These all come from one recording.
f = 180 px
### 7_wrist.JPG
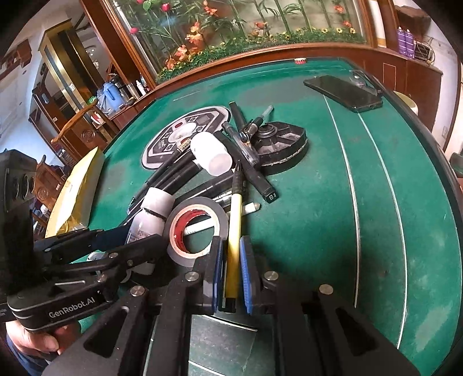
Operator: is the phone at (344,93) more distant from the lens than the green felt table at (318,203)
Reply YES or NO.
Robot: YES.
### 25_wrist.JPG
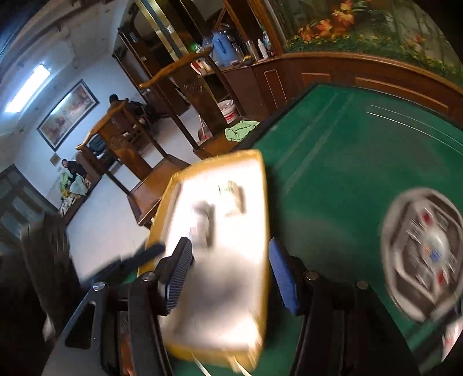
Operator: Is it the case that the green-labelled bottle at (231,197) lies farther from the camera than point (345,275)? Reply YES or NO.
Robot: YES.
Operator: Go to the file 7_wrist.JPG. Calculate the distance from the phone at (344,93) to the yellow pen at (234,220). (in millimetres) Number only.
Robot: 285
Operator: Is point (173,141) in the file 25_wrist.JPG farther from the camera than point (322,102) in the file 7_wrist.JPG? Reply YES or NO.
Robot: YES.
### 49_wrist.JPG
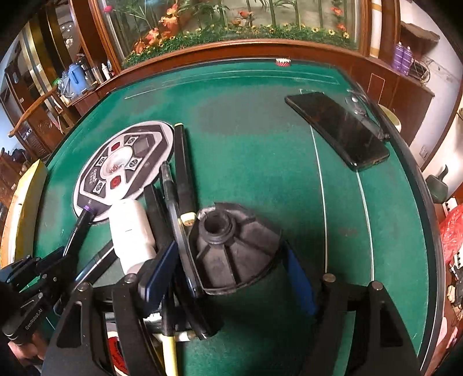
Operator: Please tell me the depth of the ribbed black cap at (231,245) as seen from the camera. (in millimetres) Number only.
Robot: 113
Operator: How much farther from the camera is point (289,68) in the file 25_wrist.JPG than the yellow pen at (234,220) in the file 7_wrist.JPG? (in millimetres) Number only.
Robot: 904
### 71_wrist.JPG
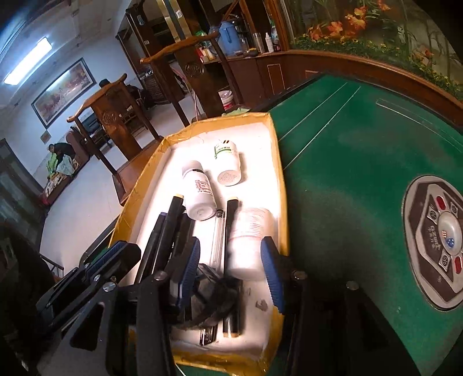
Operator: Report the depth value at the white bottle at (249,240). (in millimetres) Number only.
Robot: 136
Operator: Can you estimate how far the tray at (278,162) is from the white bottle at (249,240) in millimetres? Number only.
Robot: 80
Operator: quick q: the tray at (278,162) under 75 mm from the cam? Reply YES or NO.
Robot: NO.
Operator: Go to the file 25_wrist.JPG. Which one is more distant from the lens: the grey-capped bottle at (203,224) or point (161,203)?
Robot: point (161,203)
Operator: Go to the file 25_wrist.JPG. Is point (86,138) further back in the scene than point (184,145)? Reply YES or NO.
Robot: NO.
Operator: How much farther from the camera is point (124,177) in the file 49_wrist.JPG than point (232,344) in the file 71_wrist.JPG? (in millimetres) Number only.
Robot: 82
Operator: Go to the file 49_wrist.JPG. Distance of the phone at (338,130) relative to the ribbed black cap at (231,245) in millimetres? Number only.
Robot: 184
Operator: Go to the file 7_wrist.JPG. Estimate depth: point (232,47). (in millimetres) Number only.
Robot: 968
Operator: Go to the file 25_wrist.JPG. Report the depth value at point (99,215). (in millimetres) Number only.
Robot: 2320
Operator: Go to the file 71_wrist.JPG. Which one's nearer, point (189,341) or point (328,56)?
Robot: point (189,341)
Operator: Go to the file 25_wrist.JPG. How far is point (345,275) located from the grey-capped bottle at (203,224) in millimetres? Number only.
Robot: 212
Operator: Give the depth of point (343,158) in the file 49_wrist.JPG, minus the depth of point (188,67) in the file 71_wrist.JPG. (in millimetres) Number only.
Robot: -591
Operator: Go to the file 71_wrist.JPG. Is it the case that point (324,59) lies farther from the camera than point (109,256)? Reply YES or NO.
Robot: YES.
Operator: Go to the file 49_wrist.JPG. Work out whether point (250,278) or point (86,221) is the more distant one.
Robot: point (86,221)
